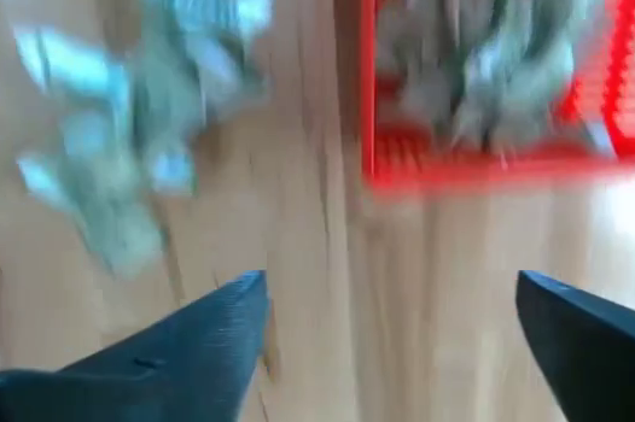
> Up-down offset from the TCP line to the basket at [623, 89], per the wrist camera?
47 millimetres up
> How far does the arm still need to advance before the fingertips are even with the basket?
119 millimetres
> Does reaching the basket mean moving the hand left or right?
right
